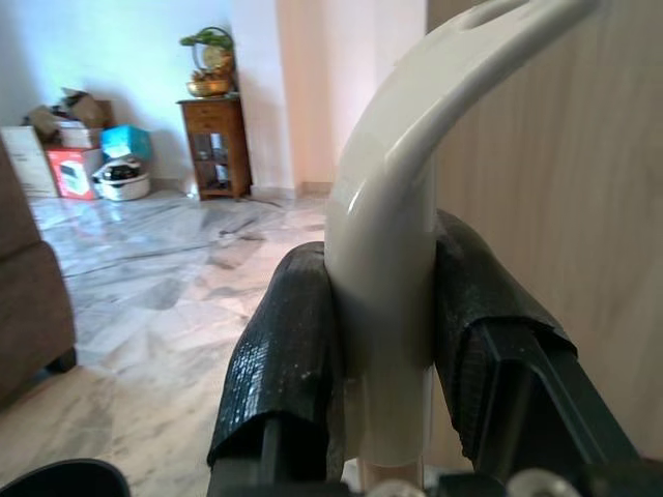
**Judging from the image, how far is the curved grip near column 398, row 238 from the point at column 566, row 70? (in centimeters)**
Best guess: 58.2 cm.

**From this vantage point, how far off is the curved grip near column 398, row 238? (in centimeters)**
It's 6.6 cm away.

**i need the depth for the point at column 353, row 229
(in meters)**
About 0.068 m.

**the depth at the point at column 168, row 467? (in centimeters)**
It's roughly 97.5 cm from the lens.

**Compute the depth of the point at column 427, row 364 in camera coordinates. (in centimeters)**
Around 8.5 cm.

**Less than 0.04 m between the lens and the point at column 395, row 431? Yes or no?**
no

